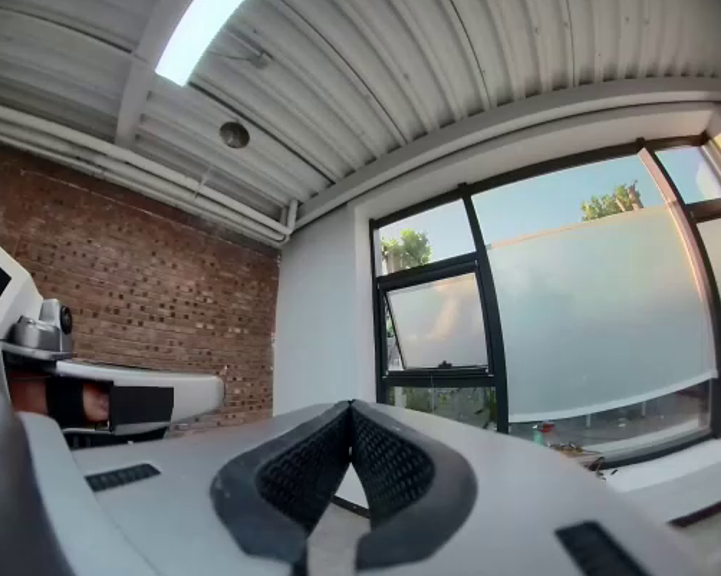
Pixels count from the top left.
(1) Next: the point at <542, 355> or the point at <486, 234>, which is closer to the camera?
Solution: The point at <542, 355>
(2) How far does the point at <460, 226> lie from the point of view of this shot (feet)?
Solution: Around 5.5 ft
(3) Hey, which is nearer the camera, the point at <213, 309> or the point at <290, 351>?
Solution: The point at <213, 309>
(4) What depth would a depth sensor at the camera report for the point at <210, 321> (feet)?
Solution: Around 5.6 ft
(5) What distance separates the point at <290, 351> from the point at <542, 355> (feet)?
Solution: Around 6.8 ft
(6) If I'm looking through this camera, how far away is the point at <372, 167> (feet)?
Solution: Around 5.8 ft
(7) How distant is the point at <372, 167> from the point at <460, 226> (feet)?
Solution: Around 3.0 ft
